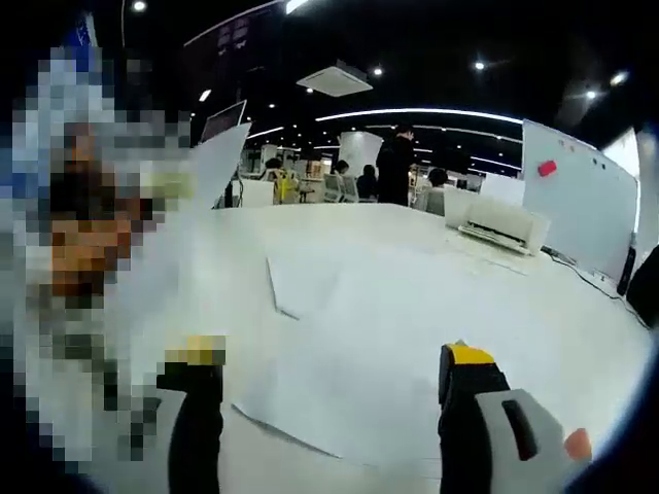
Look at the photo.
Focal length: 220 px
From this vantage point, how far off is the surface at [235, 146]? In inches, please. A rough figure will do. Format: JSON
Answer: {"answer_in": 8}
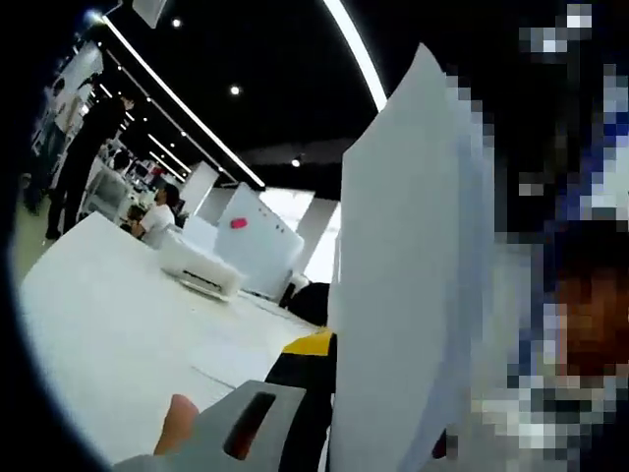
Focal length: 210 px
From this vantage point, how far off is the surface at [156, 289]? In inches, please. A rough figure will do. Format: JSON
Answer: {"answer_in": 17}
